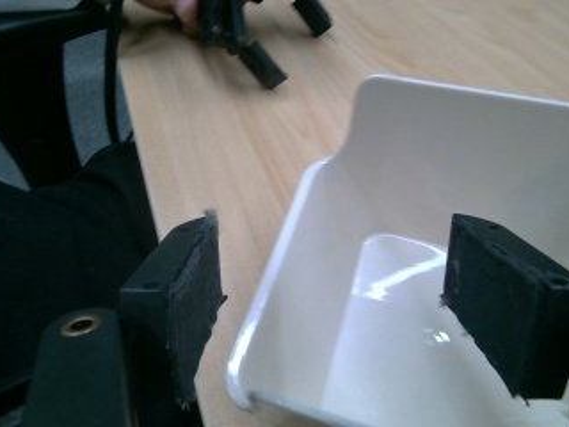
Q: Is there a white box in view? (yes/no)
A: Yes
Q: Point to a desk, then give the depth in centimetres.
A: (x=217, y=134), 30.8 cm
